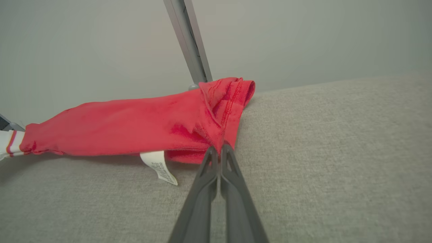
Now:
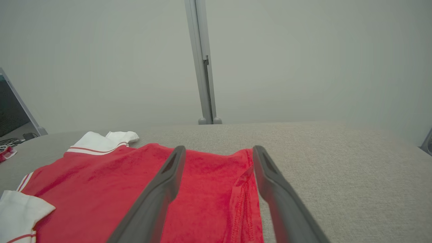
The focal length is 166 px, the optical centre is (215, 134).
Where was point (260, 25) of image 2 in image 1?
out of view
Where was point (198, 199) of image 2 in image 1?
moved
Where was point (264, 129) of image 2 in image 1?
[303, 112]
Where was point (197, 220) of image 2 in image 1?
moved
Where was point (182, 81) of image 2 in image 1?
[156, 37]
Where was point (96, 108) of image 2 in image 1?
[68, 96]
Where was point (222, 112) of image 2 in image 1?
[224, 75]
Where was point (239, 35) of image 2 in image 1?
out of view
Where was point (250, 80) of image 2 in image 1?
[261, 14]
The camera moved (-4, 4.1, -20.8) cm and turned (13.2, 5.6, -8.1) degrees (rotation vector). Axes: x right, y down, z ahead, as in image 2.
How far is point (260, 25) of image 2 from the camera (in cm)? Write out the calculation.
Same point in image 1: out of view, so can't triangulate
Depth ~ 56.7 cm
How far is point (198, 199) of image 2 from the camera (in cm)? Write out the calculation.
Same point in image 1: it moved, so can't triangulate
Depth ~ 21.6 cm
